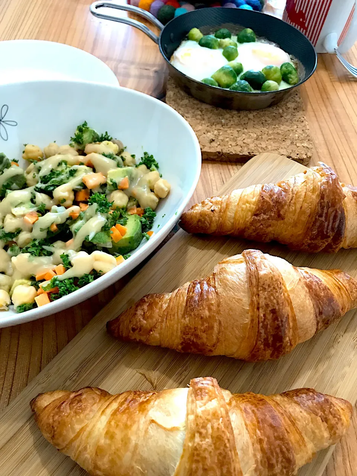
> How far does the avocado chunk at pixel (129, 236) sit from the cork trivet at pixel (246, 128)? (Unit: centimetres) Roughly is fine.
20 cm or so.
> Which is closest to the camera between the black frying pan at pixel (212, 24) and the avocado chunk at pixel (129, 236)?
Pretty sure it's the avocado chunk.
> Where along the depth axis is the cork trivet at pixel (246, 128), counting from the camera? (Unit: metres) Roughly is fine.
About 0.53 m.
